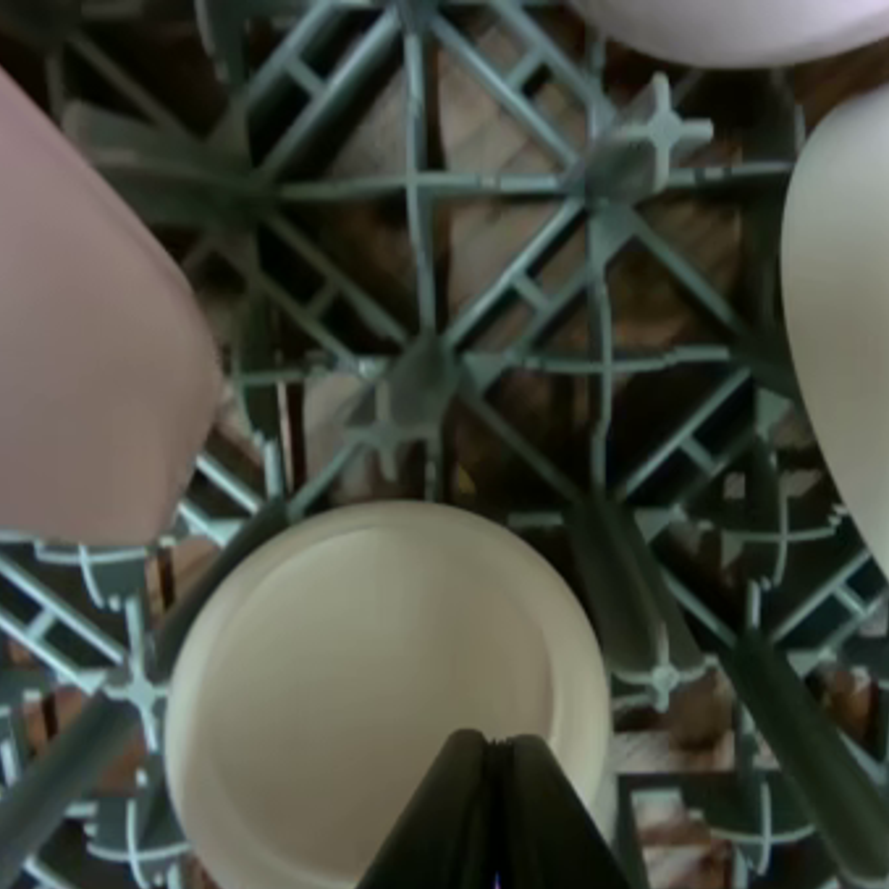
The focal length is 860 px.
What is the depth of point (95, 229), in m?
0.061
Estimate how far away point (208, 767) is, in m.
0.119
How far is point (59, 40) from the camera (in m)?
0.173
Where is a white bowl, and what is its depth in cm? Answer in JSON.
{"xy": [392, 630], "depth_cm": 12.8}
